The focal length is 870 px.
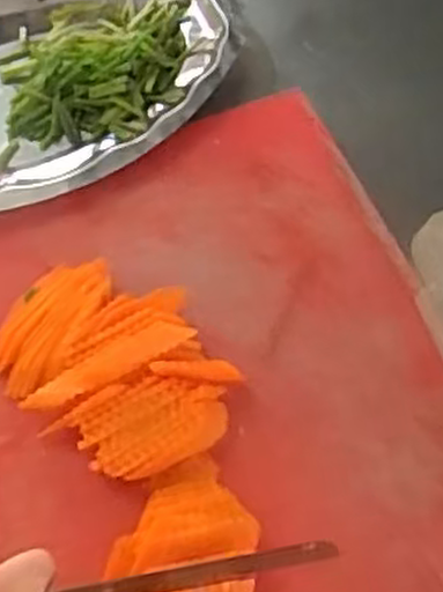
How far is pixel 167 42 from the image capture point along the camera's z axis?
72.8 cm

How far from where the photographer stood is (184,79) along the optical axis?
71.1 centimetres

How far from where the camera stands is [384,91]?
2.416 ft

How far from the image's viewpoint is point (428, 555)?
55.4cm

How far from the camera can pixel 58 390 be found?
586mm

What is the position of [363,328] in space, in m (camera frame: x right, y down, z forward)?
(0.099, 0.022, 0.611)

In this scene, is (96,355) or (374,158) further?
(374,158)

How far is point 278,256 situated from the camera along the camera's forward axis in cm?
65.0

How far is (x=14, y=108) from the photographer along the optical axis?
2.364ft

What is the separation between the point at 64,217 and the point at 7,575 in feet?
0.922

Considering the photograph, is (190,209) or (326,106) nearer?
(190,209)

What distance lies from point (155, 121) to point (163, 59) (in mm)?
68

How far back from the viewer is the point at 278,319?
624mm

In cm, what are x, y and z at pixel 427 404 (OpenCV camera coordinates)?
(13.6, 7.0, 58.5)

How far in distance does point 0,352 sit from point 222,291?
159mm

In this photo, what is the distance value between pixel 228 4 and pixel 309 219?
0.226 meters

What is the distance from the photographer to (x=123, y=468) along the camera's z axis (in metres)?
0.570

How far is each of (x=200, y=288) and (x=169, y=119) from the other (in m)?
0.143

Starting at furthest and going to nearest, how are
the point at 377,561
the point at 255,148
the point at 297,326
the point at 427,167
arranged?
the point at 427,167 → the point at 255,148 → the point at 297,326 → the point at 377,561

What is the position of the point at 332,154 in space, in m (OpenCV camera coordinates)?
(0.090, -0.115, 0.695)

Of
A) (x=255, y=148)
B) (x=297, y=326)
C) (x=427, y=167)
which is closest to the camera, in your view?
(x=297, y=326)

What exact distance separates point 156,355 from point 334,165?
8.74 inches
